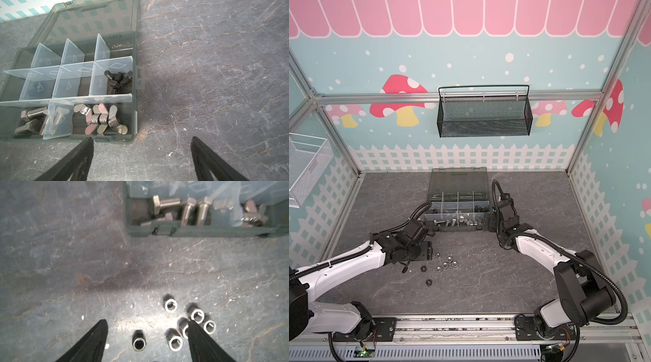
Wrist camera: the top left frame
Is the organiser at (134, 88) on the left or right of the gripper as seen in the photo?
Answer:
Left
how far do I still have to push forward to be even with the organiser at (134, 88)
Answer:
8.9 cm
